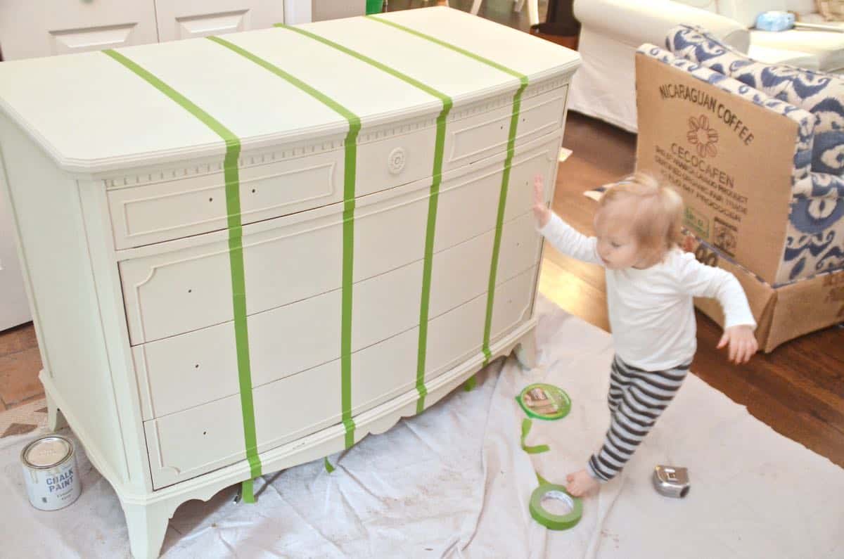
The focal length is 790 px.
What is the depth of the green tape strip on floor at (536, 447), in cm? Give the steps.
Edges: (522, 419), (544, 453)
Real span ≈ 10.0 cm
Apparent span = √((544 - 522)² + (453 - 419)²) = 40 px
Distance from the camera = focal length × real span / apparent span = 790 × 10.0 / 40 = 197.5 cm
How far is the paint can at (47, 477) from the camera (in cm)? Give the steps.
Edges: (51, 434), (51, 511)
Real span ≈ 16.2 cm
Apparent span = 511 - 434 = 77 px
Distance from the camera = focal length × real span / apparent span = 790 × 16.2 / 77 = 166.2 cm
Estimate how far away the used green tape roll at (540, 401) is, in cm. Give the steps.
Edges: (516, 396), (571, 406)
Real span ≈ 14.9 cm
Apparent span = √((571 - 516)² + (406 - 396)²) = 56 px
Distance from the camera = focal length × real span / apparent span = 790 × 14.9 / 56 = 210.2 cm
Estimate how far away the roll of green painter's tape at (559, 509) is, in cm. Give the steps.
Edges: (528, 506), (582, 507)
Real span ≈ 12.2 cm
Apparent span = √((582 - 528)² + (507 - 506)²) = 54 px
Distance from the camera = focal length × real span / apparent span = 790 × 12.2 / 54 = 178.5 cm
